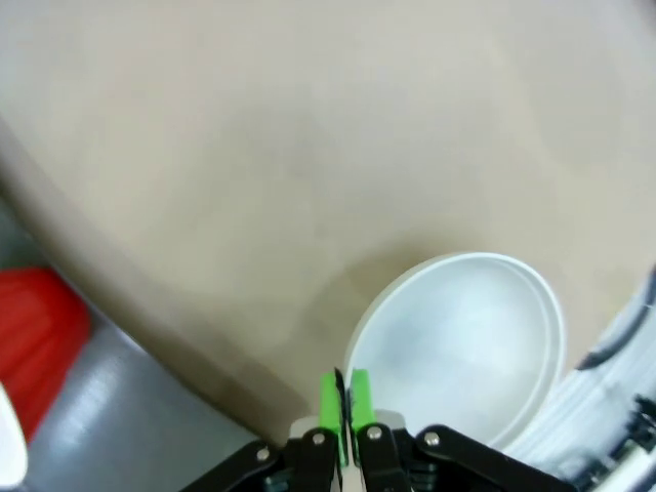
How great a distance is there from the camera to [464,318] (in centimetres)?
17.1

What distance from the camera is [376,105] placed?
187 millimetres

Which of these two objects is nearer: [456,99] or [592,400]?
[456,99]

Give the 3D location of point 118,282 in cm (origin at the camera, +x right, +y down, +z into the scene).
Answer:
(-10.8, 1.5, 17.9)

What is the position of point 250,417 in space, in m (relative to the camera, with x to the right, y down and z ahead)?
(-0.044, 0.104, 0.218)

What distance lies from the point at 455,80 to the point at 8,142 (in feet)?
0.85

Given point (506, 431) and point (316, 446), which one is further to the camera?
point (506, 431)

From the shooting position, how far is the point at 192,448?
0.20 m

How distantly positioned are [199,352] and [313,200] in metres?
0.11

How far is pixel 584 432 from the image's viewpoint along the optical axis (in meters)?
0.54

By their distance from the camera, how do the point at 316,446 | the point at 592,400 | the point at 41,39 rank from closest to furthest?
the point at 316,446
the point at 41,39
the point at 592,400

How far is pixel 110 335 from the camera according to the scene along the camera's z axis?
173 mm

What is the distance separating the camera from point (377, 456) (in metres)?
0.08

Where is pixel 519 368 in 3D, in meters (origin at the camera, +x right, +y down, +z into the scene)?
(0.105, 0.060, 0.171)

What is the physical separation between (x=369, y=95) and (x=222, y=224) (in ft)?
0.34

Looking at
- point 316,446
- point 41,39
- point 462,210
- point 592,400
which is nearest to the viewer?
point 316,446

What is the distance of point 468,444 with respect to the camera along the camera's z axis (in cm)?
8.3

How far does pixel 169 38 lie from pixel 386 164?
0.13 m

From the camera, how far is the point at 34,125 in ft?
0.48

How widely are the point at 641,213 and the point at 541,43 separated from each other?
20.5cm

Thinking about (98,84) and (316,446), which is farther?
(98,84)

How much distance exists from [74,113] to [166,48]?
0.06 m

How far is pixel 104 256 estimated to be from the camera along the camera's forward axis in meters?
0.17
